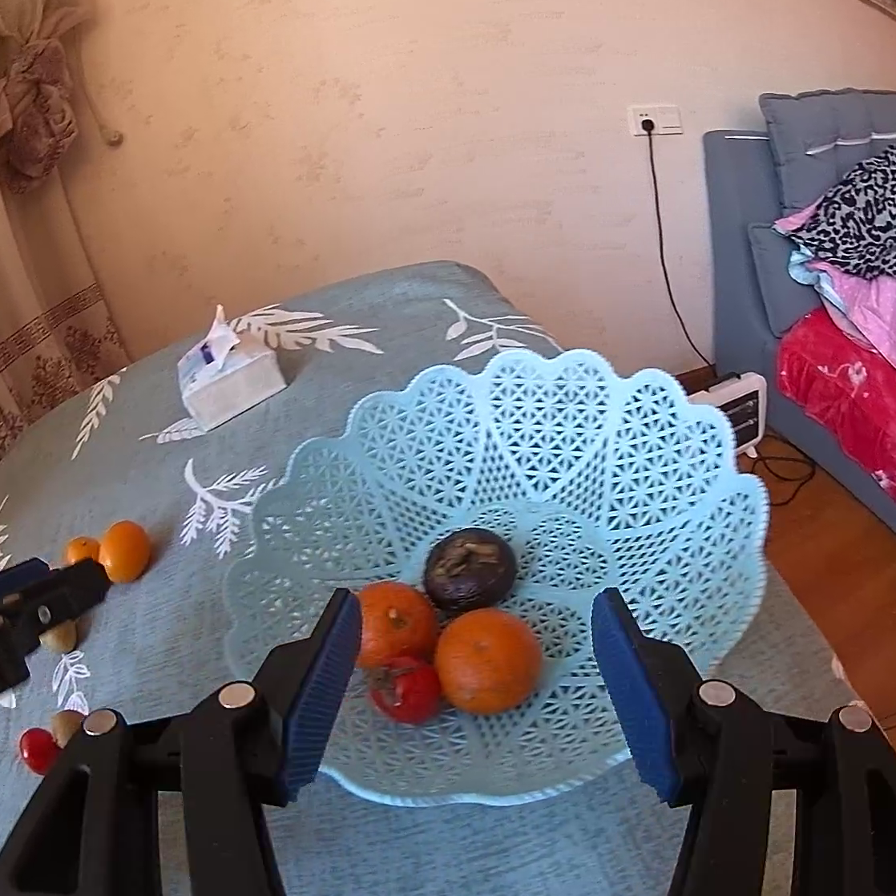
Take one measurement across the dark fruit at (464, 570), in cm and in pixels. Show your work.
True size ≈ 3.9 cm
Edges: (424, 578), (515, 560)
Size in the image = √((515 - 424)² + (578 - 560)²) = 93 px
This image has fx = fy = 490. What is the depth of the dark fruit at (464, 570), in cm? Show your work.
Distance = focal length · true size / size in the image = 490 · 3.9 / 93 = 20.5 cm
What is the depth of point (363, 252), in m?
1.10
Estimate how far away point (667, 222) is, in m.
1.22
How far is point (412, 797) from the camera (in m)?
0.11
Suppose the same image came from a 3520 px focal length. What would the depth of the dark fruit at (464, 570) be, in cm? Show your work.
Distance = focal length · true size / size in the image = 3520 · 3.9 / 93 = 147.6 cm
